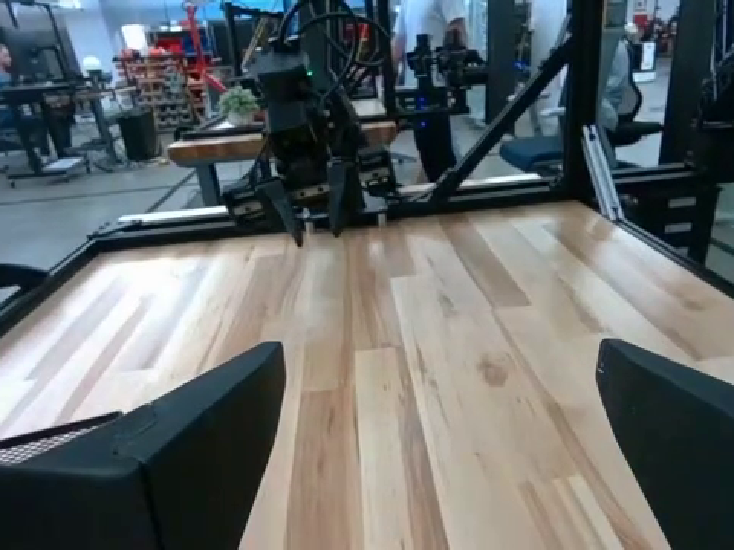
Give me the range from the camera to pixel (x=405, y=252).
Maybe 0.642 metres.
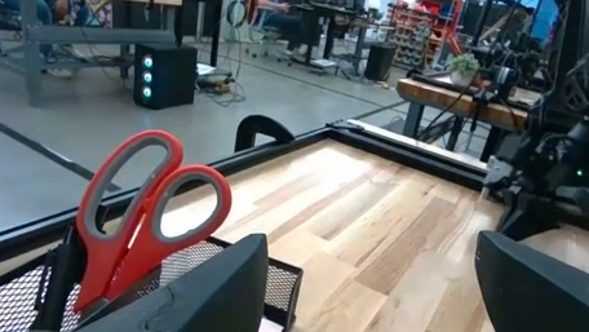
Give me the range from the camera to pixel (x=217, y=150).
Maybe 3.059 metres.
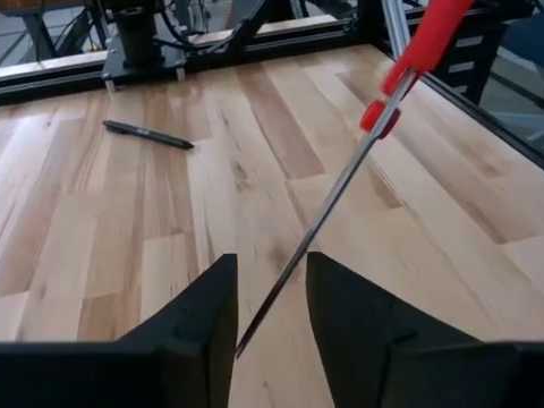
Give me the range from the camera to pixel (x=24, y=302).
Maybe 0.265 metres.
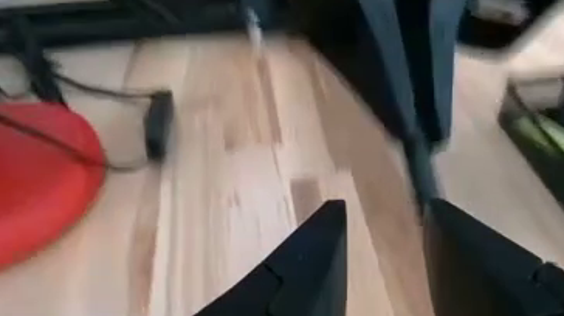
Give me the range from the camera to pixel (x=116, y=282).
Maybe 0.305 metres.
